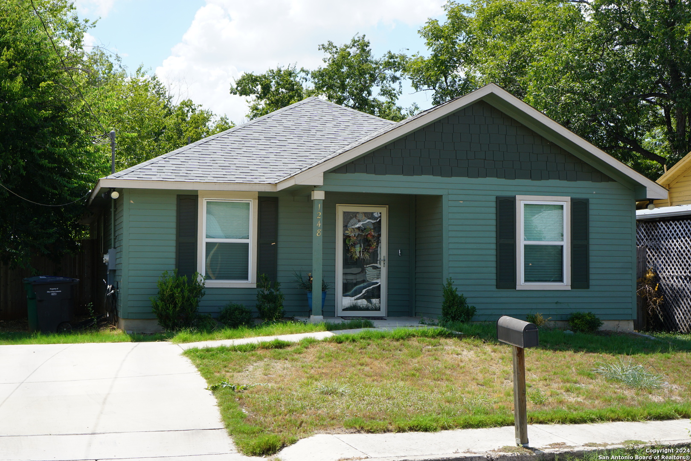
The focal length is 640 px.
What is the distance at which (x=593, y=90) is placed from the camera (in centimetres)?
2125

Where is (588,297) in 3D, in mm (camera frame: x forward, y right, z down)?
(11711, 4463, 1227)

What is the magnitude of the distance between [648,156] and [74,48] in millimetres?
21414

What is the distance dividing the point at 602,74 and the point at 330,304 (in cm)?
1403

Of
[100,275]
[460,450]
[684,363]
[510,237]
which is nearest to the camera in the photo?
[460,450]

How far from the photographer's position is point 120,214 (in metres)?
11.6

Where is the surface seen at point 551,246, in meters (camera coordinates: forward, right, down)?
(11.64, 3.76, 0.28)

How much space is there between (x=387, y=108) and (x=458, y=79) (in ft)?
12.1

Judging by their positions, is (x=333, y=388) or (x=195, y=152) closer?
(x=333, y=388)

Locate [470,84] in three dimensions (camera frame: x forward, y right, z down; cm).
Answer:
(3023, 592, -691)

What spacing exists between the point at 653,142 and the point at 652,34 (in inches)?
409

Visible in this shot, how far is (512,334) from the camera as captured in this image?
501cm

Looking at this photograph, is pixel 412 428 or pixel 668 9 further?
pixel 668 9

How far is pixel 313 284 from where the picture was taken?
10742mm

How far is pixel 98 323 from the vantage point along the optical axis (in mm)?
13203

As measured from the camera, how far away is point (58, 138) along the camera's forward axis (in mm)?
13883

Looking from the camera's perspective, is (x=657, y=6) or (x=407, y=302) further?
(x=657, y=6)

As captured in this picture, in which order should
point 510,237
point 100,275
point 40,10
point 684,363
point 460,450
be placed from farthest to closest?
point 40,10 → point 100,275 → point 510,237 → point 684,363 → point 460,450

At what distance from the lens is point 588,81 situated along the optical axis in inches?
842

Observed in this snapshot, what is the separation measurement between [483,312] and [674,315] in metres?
4.10

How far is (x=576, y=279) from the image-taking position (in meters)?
11.7

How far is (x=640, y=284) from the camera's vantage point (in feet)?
42.2

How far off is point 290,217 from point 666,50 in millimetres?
14439
